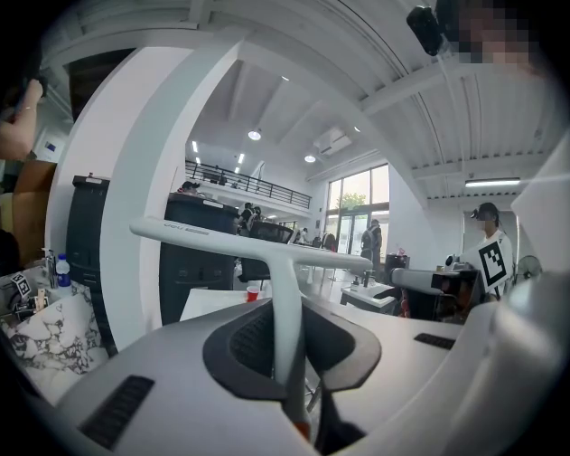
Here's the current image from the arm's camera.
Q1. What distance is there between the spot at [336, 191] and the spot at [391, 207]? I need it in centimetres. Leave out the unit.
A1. 294

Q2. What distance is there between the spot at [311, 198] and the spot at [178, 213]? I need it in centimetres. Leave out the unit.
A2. 725

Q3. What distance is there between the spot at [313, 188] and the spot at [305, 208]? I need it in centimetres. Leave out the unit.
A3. 125

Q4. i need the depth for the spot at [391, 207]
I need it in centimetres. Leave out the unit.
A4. 403

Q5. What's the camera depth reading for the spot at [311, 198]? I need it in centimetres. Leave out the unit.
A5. 745

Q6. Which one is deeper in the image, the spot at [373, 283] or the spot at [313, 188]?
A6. spot at [313, 188]

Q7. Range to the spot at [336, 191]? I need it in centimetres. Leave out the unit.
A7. 649

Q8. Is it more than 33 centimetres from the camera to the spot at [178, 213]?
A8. Yep

